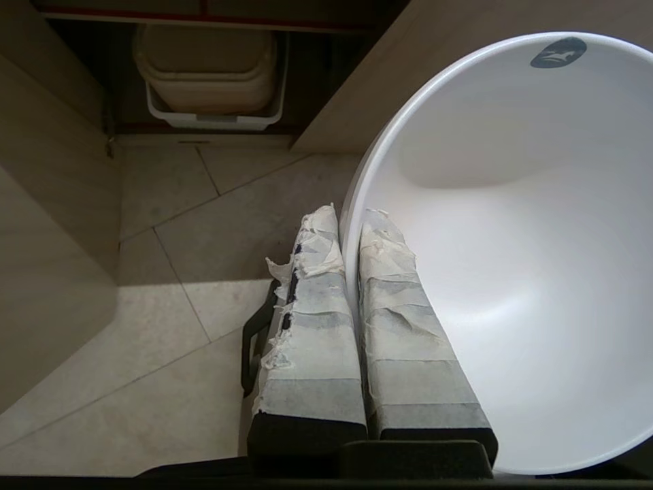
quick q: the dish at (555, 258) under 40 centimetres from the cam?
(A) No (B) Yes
(B)
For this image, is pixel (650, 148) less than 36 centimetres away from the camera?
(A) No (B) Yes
(B)
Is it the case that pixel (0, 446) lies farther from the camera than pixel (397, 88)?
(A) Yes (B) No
(A)
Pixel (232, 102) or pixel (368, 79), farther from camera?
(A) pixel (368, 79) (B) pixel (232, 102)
(B)
